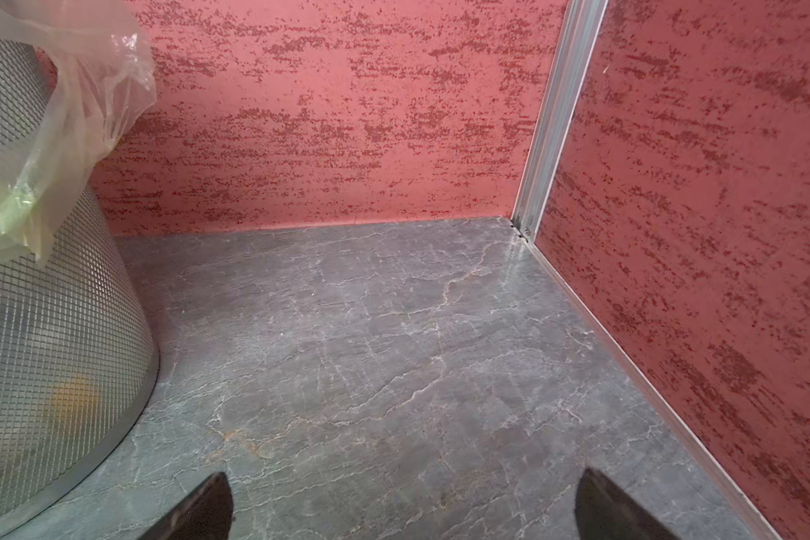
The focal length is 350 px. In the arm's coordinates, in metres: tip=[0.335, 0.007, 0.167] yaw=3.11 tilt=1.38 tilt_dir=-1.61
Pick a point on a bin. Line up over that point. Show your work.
Bin: pixel (11, 340)
Where the gripper would land: below the picture
Gap right in the picture ≈ -0.202 m
Gap up in the picture ≈ 0.092 m
Picture right, in the arm's axes = (cos(yaw), sin(yaw)) = (cos(3.11), sin(3.11)) = (-1.000, 0.032)
Picture up, in the arm's axes = (-sin(yaw), cos(yaw)) = (-0.032, -1.000)
Move = gap right × picture right + gap up × picture up = -0.202 × (-1.000, 0.032) + 0.092 × (-0.032, -1.000) = (0.199, -0.098) m
New position = tip + move = (0.335, 0.007) + (0.199, -0.098) = (0.534, -0.091) m
Distance to move = √(0.199² + (-0.098)²) = 0.222 m
Already lined up (within 0.02 m)? 0.222 ≥ 0.02, so no
